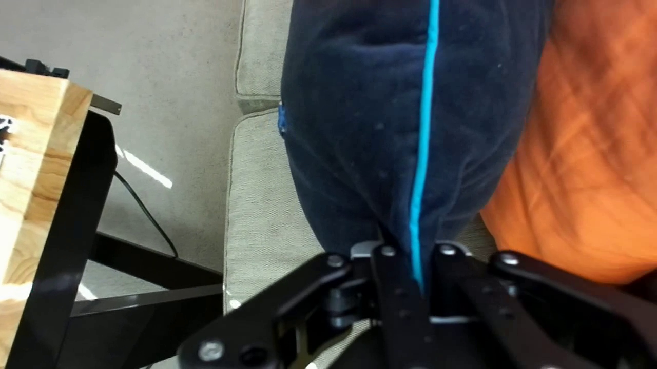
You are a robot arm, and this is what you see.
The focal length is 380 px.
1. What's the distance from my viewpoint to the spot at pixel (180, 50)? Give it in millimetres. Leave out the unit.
1155
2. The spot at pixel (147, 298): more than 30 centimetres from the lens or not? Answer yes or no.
Yes
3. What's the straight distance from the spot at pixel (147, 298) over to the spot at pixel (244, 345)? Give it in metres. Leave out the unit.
0.566
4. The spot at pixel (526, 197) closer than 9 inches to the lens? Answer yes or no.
No
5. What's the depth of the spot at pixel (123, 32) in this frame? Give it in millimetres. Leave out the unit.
1225
